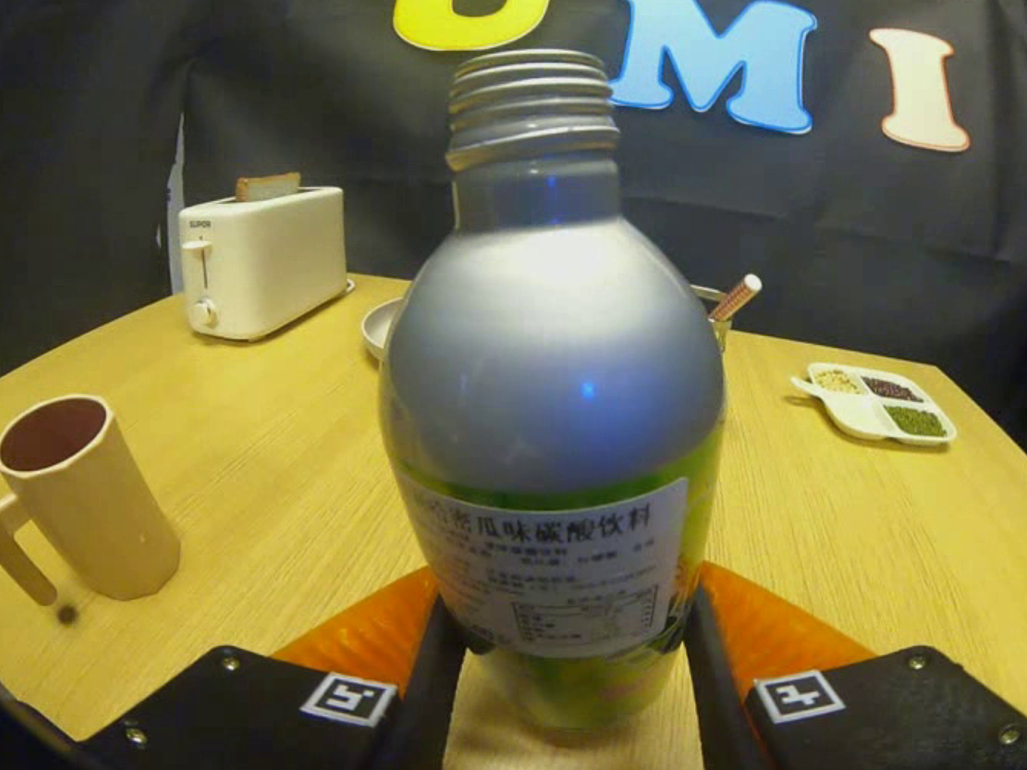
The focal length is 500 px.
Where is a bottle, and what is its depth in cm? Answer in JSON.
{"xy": [554, 410], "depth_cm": 6.8}
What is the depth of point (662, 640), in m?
0.103
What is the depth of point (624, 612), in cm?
8.8
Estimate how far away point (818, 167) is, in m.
0.601
